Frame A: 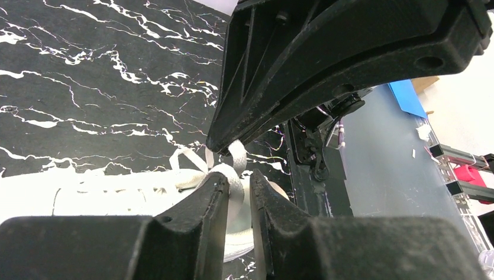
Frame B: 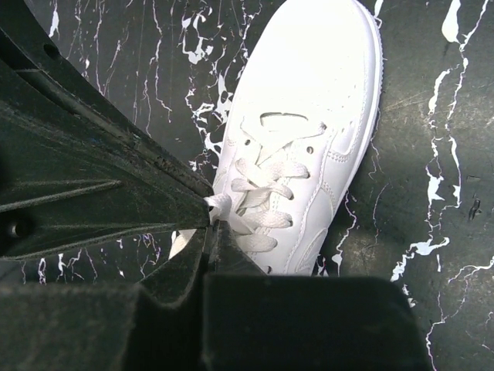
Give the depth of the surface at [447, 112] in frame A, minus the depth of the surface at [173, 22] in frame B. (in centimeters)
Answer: 173.1
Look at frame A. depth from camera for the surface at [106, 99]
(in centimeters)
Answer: 33.0
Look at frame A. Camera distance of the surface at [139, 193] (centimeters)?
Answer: 20.2
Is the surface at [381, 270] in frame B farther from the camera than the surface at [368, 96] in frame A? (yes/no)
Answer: no
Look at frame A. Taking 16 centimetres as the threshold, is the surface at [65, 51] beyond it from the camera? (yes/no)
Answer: yes
